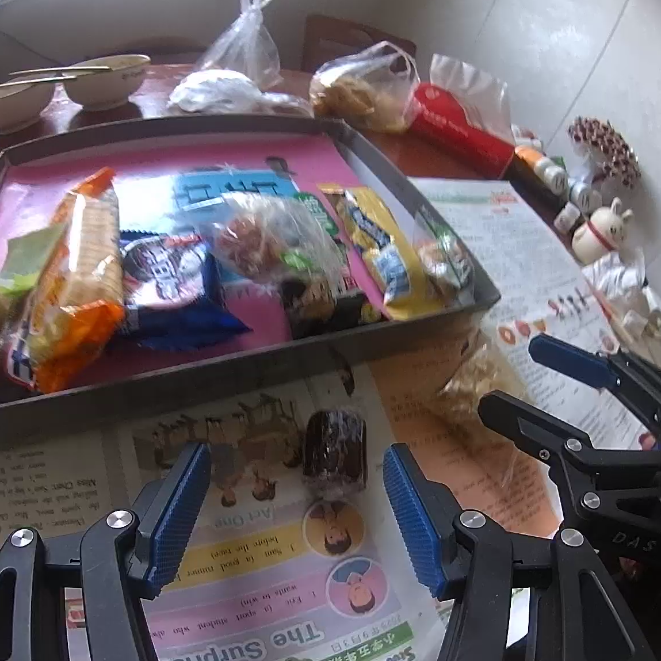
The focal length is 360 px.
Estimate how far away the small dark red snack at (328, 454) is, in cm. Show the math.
Physical span ≈ 2.4 cm
Opposite edges: (304, 456), (366, 452)
Span in pixels = √((366 − 304)² + (456 − 452)²) = 62 px
Depth = focal length × physical span / span in pixels = 360 × 2.4 / 62 = 13.9 cm
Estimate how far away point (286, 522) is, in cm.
13.4
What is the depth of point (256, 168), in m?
0.248
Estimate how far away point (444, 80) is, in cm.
37.1
